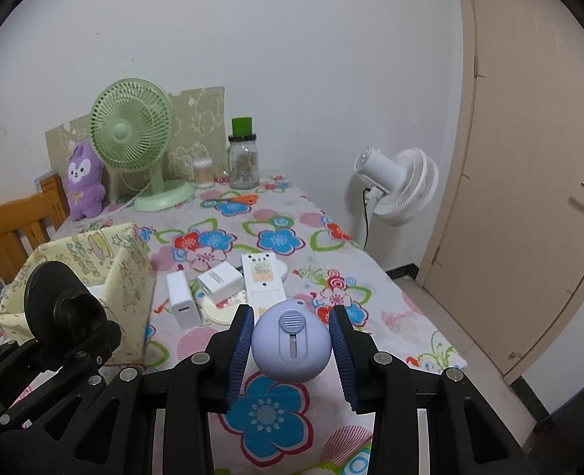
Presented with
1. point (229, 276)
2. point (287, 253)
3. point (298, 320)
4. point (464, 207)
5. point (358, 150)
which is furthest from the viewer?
point (464, 207)

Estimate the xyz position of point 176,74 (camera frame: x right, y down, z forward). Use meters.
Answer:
(-0.319, -0.460, 0.513)

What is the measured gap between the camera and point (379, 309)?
0.290 meters

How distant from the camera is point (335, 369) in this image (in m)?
0.220

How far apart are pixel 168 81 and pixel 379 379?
759 mm

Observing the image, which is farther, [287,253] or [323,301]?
[287,253]

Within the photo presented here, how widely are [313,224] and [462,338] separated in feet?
3.850

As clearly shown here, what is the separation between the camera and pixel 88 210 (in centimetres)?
49.5

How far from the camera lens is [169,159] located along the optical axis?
0.638 meters

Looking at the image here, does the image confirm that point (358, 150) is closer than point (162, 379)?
No

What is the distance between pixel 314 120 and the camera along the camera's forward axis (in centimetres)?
73.2

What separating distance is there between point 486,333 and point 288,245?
122.5cm

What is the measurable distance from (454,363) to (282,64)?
0.801 metres

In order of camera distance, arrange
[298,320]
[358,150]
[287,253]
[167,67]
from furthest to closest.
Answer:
[358,150] → [167,67] → [287,253] → [298,320]

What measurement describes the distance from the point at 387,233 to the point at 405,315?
37.15 inches

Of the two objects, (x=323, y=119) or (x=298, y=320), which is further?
(x=323, y=119)

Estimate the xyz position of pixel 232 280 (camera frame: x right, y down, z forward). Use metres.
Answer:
(-0.071, 0.052, 0.284)

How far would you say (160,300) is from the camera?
290 millimetres

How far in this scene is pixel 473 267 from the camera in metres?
0.979

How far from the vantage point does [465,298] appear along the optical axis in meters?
1.041

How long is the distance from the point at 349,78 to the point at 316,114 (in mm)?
184

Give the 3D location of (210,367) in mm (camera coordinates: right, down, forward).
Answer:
(-27, 43, 71)

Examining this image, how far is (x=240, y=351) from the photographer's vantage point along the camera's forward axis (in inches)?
3.45
